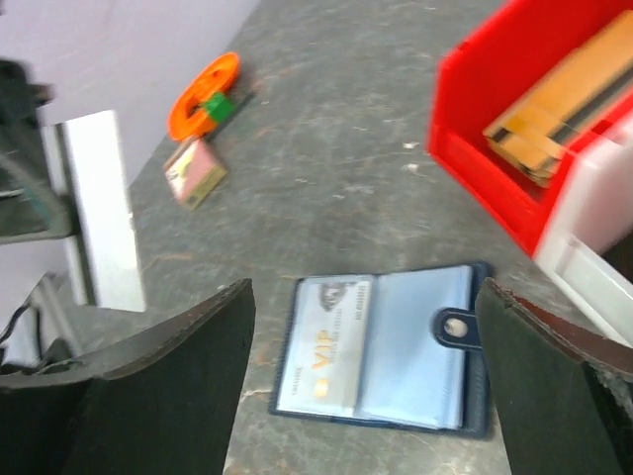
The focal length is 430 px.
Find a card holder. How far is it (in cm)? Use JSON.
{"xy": [472, 429], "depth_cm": 22.7}
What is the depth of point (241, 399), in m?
0.336
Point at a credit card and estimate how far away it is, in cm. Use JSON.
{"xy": [320, 381], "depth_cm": 28.8}
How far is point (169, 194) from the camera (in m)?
0.578
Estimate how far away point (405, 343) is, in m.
0.267
